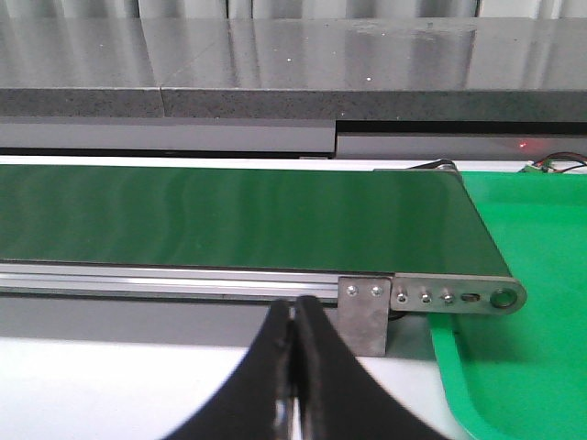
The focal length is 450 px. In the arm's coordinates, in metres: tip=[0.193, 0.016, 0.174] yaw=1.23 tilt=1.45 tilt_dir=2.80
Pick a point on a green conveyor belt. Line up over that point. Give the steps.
Green conveyor belt: pixel (230, 215)
Where the gripper would land: below the picture
Gap right in the picture ~ -0.056 m
Gap up in the picture ~ 0.225 m
Picture right, in the arm's axes = (cos(yaw), sin(yaw)) = (cos(1.23), sin(1.23)) = (0.334, 0.942)
Picture up, in the arm's axes = (-sin(yaw), cos(yaw)) = (-0.942, 0.334)
Move = gap right * picture right + gap up * picture up = -0.056 * (0.334, 0.942) + 0.225 * (-0.942, 0.334) = (-0.231, 0.022) m
Target = tip + move = (0.193, 0.016) + (-0.231, 0.022) = (-0.038, 0.038) m
Distance to move = sqrt((-0.231)**2 + 0.022**2) = 0.232 m
Lined up already (within 0.02 m)? 0.232 >= 0.02, so no
